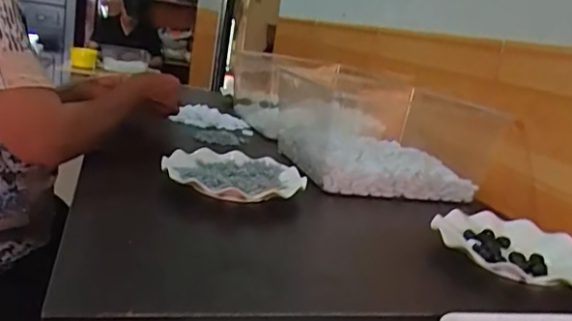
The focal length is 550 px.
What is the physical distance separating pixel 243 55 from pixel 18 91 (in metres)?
1.038

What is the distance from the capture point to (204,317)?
41.8cm

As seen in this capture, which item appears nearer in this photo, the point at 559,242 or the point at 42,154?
the point at 559,242

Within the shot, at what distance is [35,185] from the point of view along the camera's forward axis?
84.5 cm

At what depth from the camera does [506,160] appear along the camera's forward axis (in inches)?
31.38

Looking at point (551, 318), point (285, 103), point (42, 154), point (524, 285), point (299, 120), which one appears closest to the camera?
point (551, 318)

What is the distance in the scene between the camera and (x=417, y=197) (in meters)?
0.802

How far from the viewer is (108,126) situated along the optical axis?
2.510 ft

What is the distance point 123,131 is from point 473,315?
0.585 m

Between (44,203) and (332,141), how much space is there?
0.475 m

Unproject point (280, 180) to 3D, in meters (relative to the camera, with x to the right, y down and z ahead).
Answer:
(-0.007, 0.026, 0.736)

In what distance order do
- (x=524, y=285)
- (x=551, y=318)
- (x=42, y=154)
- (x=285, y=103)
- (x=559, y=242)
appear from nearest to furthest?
(x=551, y=318)
(x=524, y=285)
(x=559, y=242)
(x=42, y=154)
(x=285, y=103)

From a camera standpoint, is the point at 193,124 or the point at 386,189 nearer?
the point at 386,189

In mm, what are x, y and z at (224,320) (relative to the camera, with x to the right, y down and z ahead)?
(-47, 122, 421)

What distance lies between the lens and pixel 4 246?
2.584ft

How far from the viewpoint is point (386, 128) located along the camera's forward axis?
44.48 inches

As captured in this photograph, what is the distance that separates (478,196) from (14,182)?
68.3 cm

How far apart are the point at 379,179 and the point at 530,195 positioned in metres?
0.215

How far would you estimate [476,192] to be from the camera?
32.75 inches

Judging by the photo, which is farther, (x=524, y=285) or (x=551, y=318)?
(x=524, y=285)

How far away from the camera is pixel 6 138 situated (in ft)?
2.489

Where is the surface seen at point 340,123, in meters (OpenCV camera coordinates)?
(0.110, -0.075, 1.108)

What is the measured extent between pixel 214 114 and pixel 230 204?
49.7cm
